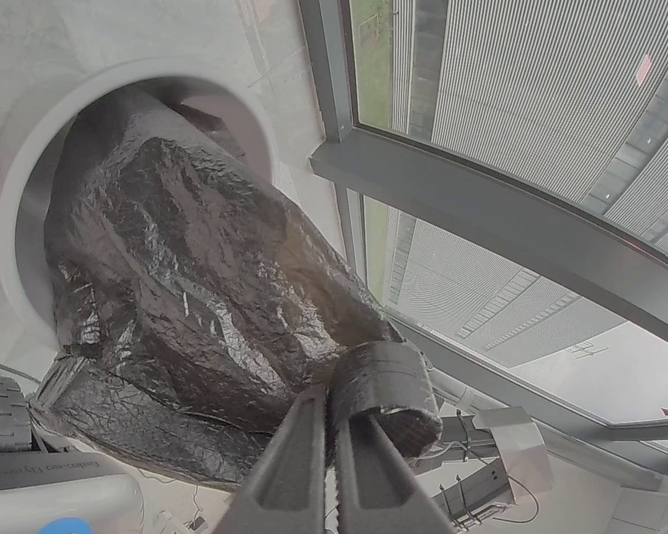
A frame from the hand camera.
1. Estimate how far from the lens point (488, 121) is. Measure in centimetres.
54.0
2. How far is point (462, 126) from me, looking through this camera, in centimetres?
58.8
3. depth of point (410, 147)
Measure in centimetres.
69.3
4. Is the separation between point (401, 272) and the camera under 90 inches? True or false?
true
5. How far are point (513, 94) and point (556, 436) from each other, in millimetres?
2217
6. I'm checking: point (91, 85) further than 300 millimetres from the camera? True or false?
false
